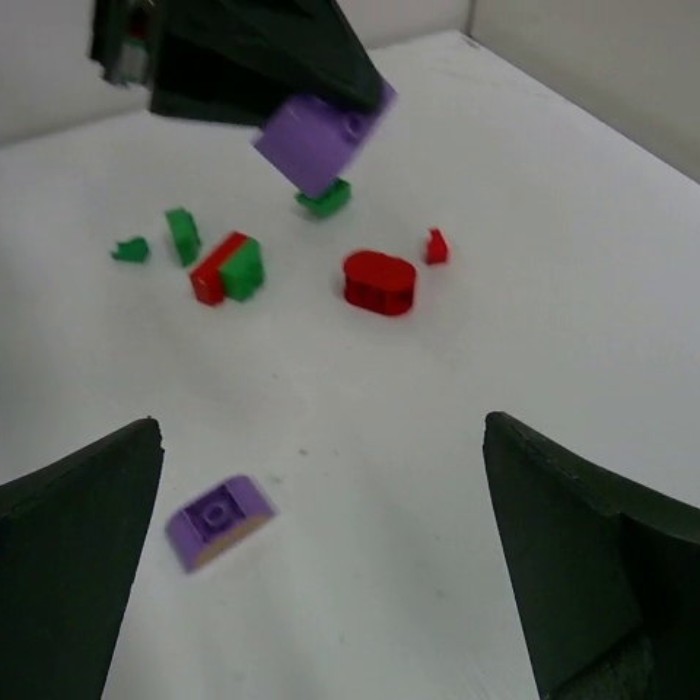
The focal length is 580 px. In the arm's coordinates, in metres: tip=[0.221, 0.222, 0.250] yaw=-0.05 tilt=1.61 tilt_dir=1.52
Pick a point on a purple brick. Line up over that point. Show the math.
Purple brick: pixel (312, 139)
Where the gripper would land: (338, 664)
Offset right in the picture ≈ -0.006 m
Offset up in the picture ≈ 0.114 m
Picture right, in the arm's axes = (cos(yaw), sin(yaw)) = (cos(-0.05), sin(-0.05)) = (0.999, -0.050)
Picture up, in the arm's axes = (-sin(yaw), cos(yaw)) = (0.050, 0.999)
Move = offset right * picture right + offset up * picture up = -0.006 * (0.999, -0.050) + 0.114 * (0.050, 0.999) = (0.000, 0.114) m
Goal = tip + move = (0.221, 0.222) + (0.000, 0.114) = (0.221, 0.336) m
Length of the move = sqrt(0.000^2 + 0.114^2) = 0.114 m
Already lined up (within 0.02 m)? 0.114 >= 0.02, so no
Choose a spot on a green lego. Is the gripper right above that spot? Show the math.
Green lego: pixel (185, 236)
Where the gripper would land: (338, 664)
Offset right in the picture ≈ -0.135 m
Offset up in the picture ≈ 0.332 m
Picture right, in the arm's axes = (cos(yaw), sin(yaw)) = (cos(-0.05), sin(-0.05)) = (0.999, -0.050)
Picture up, in the arm's axes = (-sin(yaw), cos(yaw)) = (0.050, 0.999)
Move = offset right * picture right + offset up * picture up = -0.135 * (0.999, -0.050) + 0.332 * (0.050, 0.999) = (-0.118, 0.338) m
Goal = tip + move = (0.221, 0.222) + (-0.118, 0.338) = (0.103, 0.560) m
Length of the move = sqrt((-0.118)^2 + 0.338^2) = 0.358 m
Lined up (within 0.02 m)? 0.358 >= 0.02, so no
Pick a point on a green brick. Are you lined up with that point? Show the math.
Green brick: pixel (241, 273)
Where the gripper would land: (338, 664)
Offset right in the picture ≈ -0.080 m
Offset up in the picture ≈ 0.283 m
Picture right, in the arm's axes = (cos(yaw), sin(yaw)) = (cos(-0.05), sin(-0.05)) = (0.999, -0.050)
Picture up, in the arm's axes = (-sin(yaw), cos(yaw)) = (0.050, 0.999)
Move = offset right * picture right + offset up * picture up = -0.080 * (0.999, -0.050) + 0.283 * (0.050, 0.999) = (-0.066, 0.287) m
Goal = tip + move = (0.221, 0.222) + (-0.066, 0.287) = (0.155, 0.509) m
Length of the move = sqrt((-0.066)^2 + 0.287^2) = 0.294 m
Lined up (within 0.02 m)? 0.294 >= 0.02, so no
